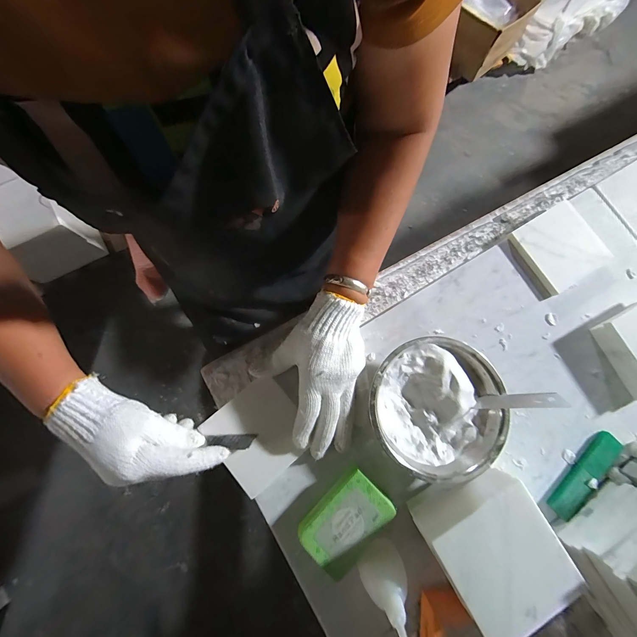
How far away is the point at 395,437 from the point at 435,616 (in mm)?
176

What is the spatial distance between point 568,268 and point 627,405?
183 millimetres

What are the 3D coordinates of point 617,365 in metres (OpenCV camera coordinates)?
(0.378, 0.060, 0.365)

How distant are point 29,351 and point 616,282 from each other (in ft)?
2.283

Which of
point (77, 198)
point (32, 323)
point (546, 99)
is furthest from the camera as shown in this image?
point (546, 99)

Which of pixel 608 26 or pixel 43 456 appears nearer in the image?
pixel 43 456

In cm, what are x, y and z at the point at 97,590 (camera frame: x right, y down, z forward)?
(-77.8, 96.1, 101.8)

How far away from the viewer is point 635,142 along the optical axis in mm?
459

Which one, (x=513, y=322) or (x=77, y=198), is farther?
(x=513, y=322)

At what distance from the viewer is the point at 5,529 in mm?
1028

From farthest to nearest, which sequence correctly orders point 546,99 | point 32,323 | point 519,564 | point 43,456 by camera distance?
point 546,99 > point 43,456 > point 32,323 > point 519,564

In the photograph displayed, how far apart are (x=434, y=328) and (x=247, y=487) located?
0.959 feet

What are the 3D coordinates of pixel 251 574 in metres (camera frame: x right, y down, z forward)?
(-0.235, 0.896, 1.009)

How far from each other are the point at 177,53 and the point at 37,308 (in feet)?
0.947

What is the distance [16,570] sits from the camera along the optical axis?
1.006 m

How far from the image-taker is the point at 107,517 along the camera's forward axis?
3.539 feet

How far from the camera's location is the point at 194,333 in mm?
1205

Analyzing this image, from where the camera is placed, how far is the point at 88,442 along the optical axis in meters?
0.259

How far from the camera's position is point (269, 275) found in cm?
42.5

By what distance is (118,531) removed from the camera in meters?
1.055

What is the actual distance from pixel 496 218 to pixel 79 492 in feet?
5.239

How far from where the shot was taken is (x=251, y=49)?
5.95 inches

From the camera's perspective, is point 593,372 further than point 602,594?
Yes
